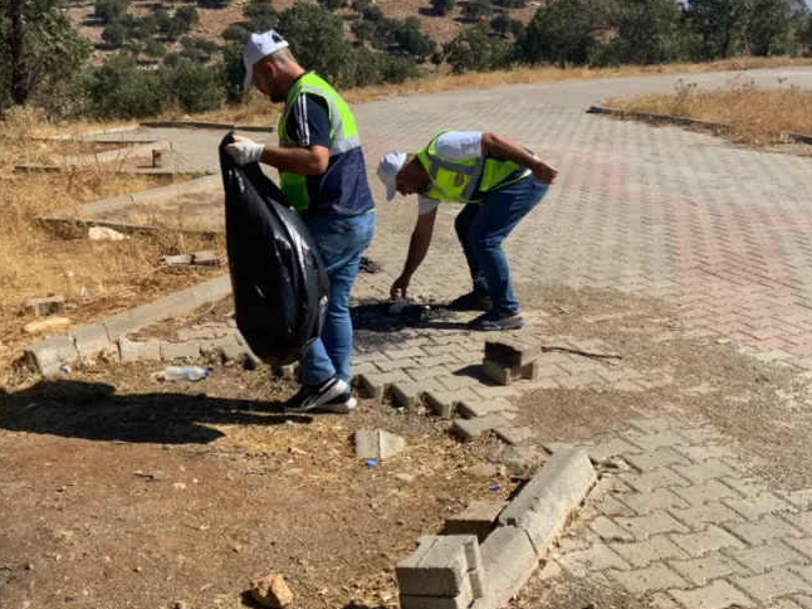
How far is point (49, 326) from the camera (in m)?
5.67
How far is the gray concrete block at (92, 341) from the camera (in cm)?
523.8
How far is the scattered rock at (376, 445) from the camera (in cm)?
393.8
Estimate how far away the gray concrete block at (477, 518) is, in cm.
313.5
